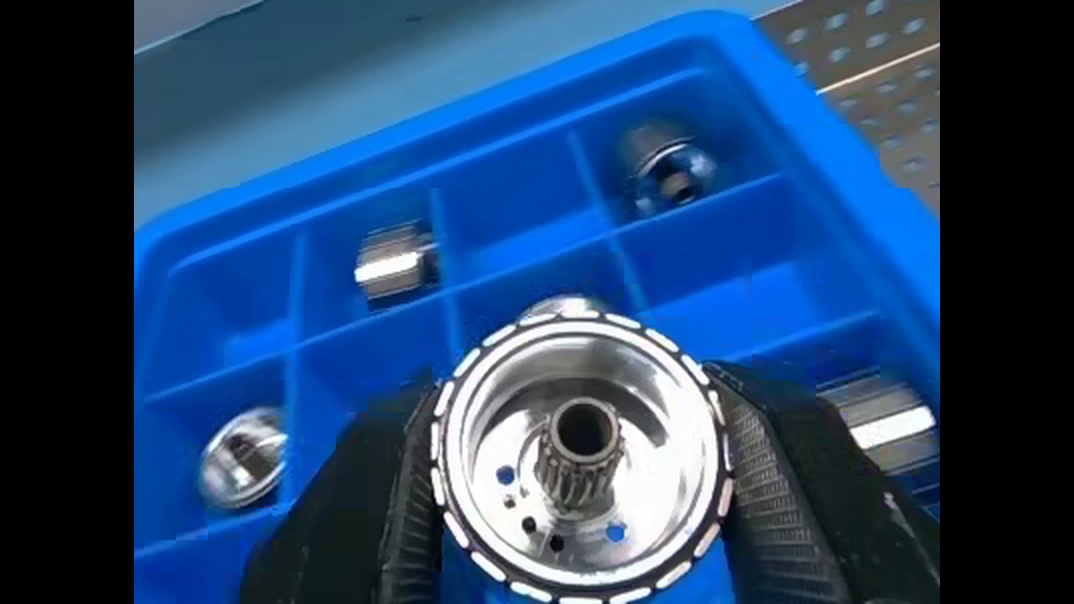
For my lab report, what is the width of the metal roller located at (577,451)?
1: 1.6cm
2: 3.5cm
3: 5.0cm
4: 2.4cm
2
